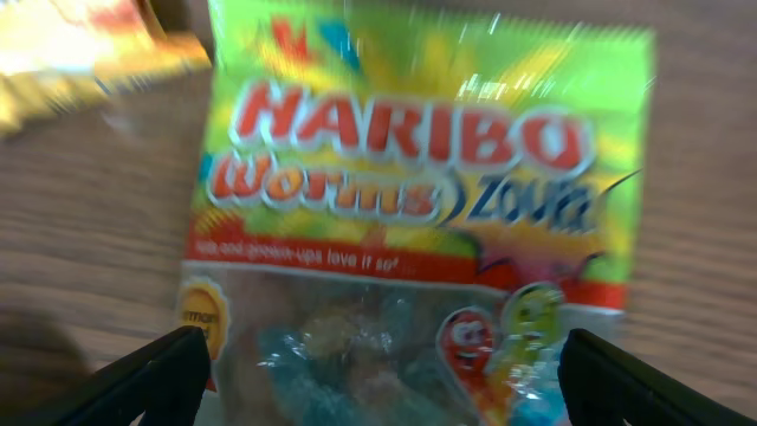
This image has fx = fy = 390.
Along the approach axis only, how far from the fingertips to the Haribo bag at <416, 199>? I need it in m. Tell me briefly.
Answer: 0.029m along the approach axis.
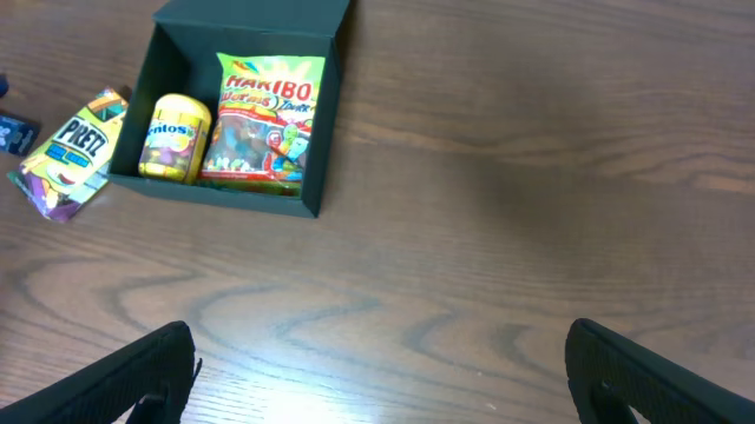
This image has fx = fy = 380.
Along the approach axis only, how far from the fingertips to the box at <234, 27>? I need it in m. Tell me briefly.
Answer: 0.373m along the approach axis.
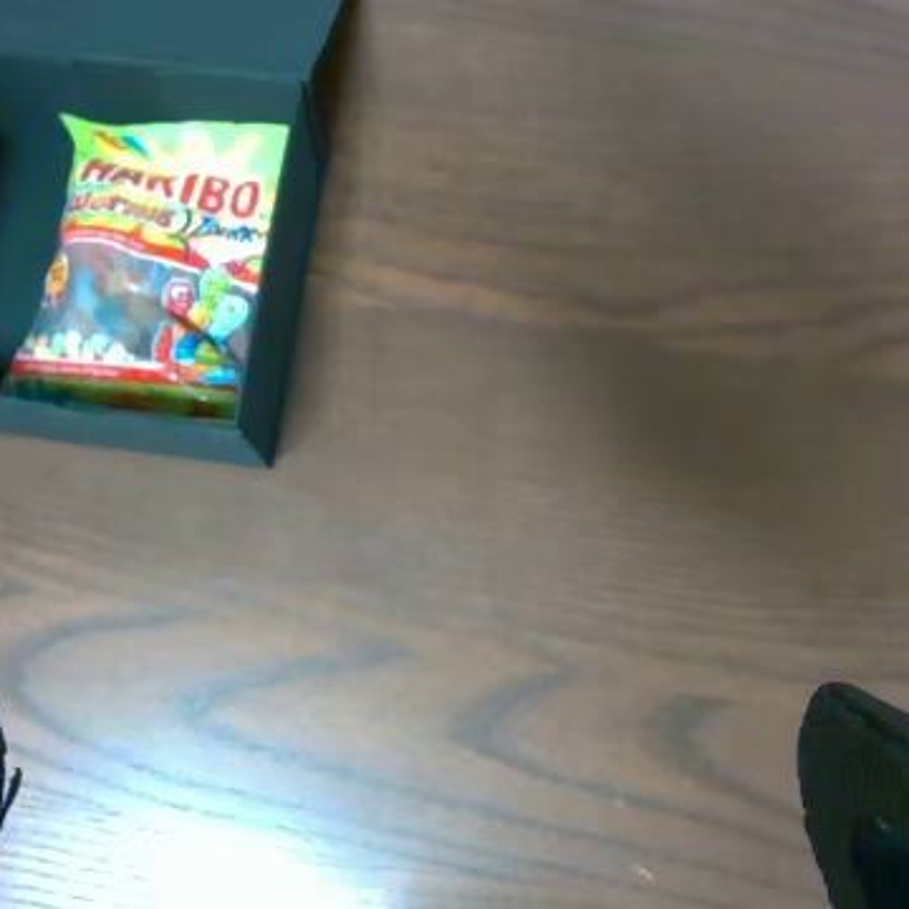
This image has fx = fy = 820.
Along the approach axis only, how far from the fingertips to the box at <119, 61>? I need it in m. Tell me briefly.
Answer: 0.372m along the approach axis.
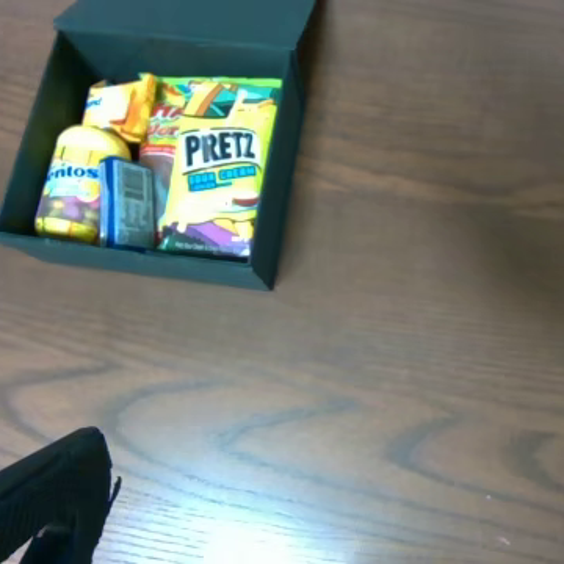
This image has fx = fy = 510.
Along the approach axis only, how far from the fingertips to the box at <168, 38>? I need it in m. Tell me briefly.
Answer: 0.372m along the approach axis.
